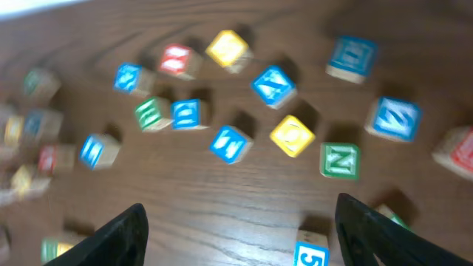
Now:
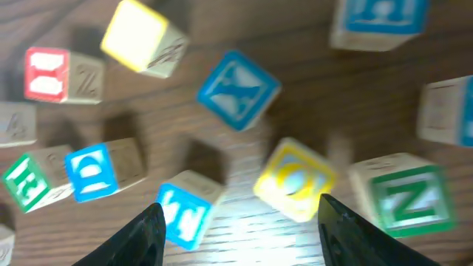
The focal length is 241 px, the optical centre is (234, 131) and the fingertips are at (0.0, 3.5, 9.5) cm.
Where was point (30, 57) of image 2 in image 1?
[168, 48]
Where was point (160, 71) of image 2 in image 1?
[232, 69]
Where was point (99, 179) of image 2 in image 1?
[189, 117]
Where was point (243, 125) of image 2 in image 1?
[271, 102]
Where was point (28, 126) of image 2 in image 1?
[150, 85]
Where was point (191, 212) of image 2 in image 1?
[235, 143]
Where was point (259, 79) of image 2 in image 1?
[285, 81]
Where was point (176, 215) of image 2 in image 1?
[226, 143]
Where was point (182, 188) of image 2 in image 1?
[234, 130]
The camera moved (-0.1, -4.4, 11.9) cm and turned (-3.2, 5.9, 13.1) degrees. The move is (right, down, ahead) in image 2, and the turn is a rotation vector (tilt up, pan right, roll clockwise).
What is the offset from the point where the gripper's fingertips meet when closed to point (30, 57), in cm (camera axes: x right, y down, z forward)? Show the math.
Match in image 1: (168, 48)
Lens distortion: small
Corrected for the turn = (168, 48) rotated by (3.2, -5.9, -13.1) degrees = (119, 50)
Parallax in x = 119 - 30 = 89 px
Pixels from centre = 119 - 234 = -115 px
Depth = (focal length × move right - pixels from centre × move ahead) / parallax = (241 × (-0.1) - (-115) × 11.9) / 89 = (-24.1 - (-1368.5)) / 89 = 1344.4 / 89 = 15.1 cm
Right of the camera ≈ -12.9 cm
Down from the camera ≈ -4.8 cm
From the fingertips = (right, down, depth) - fingertips = (-12.9, -4.8, 15.1) - (0.0, 3.5, 9.5) = (-12.9, -8.3, 5.6) cm
Between the fingers? no
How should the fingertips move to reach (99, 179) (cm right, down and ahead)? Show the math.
Match in image 1: (189, 117)
Lens distortion: small
Corrected for the turn = (189, 117) rotated by (3.2, -5.9, -13.1) degrees = (159, 117)
Parallax in y = 117 - 179 = -62 px
Pixels from centre = 117 - 131 = -14 px
Depth = (focal length × move down - pixels from centre × move ahead) / parallax = (241 × (-4.4) - (-14) × 11.9) / (-62) = (-1060.4 - (-166.6)) / (-62) = -893.8 / (-62) = 14.4 cm
Right of the camera = (x - centre x) × depth / focal length = (99 - 234) × 14.4 / 241 = -8.1 cm
Down from the camera = (y - centre y) × depth / focal length = (179 - 131) × 14.4 / 241 = 2.9 cm
From the fingertips = (right, down, depth) - fingertips = (-8.1, 2.9, 14.4) - (0.0, 3.5, 9.5) = (-8.1, -0.6, 4.9) cm
Between the fingers? no
